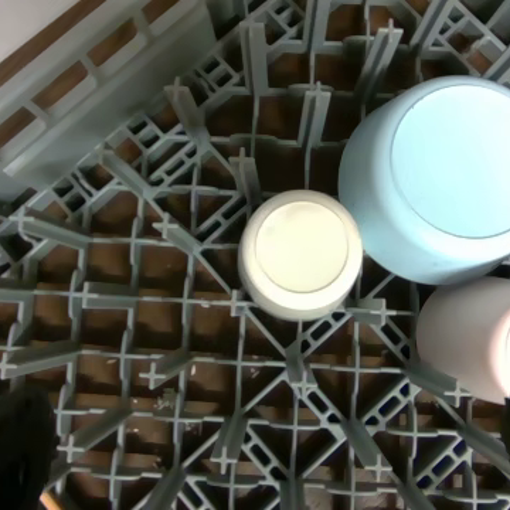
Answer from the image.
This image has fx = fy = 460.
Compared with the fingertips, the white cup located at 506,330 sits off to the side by 11.2cm to the right.
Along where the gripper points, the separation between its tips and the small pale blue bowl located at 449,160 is 15.9cm.
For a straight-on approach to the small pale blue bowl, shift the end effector 8.9cm to the right and 1.7cm up.
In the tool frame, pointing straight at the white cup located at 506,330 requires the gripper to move down.
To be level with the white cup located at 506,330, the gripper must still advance 11.3cm.
